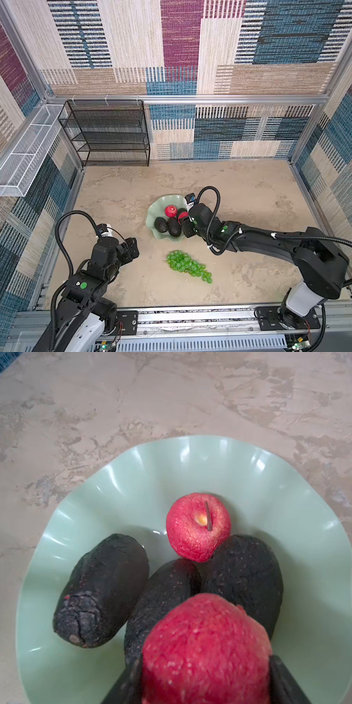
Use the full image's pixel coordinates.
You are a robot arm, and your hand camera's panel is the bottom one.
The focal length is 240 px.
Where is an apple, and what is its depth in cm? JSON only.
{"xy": [198, 527], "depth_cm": 19.0}
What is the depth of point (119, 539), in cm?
19.2
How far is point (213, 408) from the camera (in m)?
0.31
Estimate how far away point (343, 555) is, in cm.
15.4
